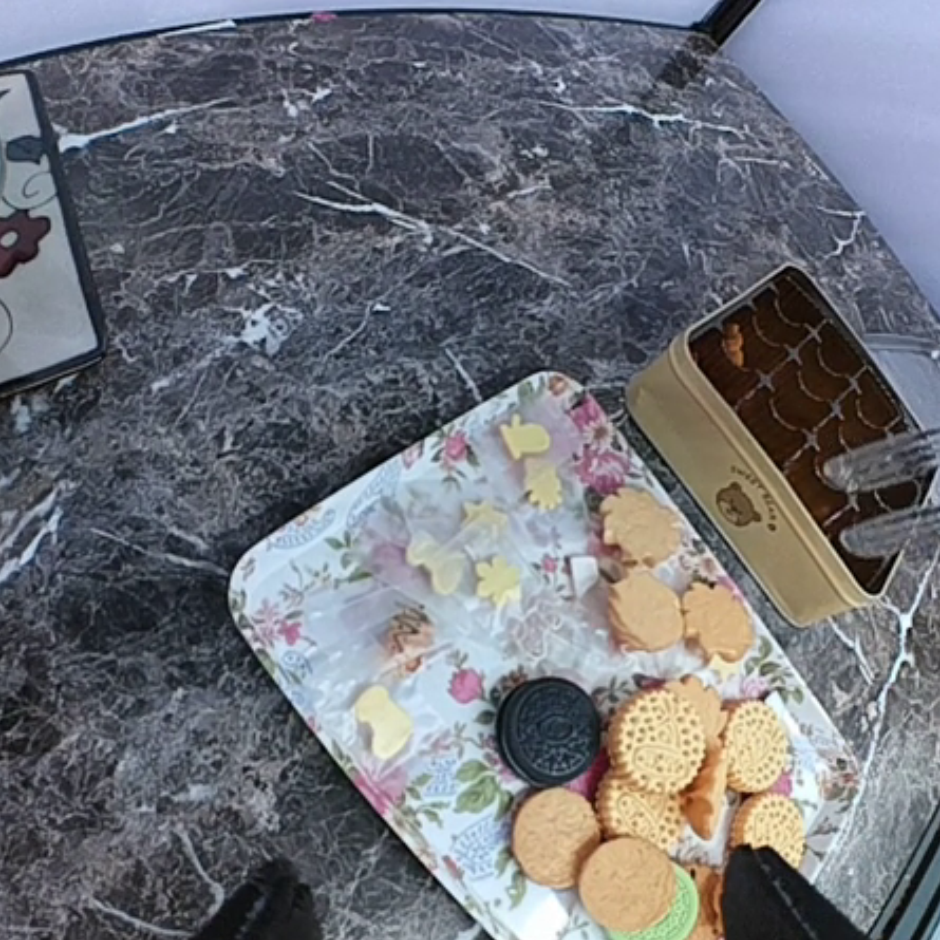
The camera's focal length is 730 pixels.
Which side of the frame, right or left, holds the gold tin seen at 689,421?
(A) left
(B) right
B
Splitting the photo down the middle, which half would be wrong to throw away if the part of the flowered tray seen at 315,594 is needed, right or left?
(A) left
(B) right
A
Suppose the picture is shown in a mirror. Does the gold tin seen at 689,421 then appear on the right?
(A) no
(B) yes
A
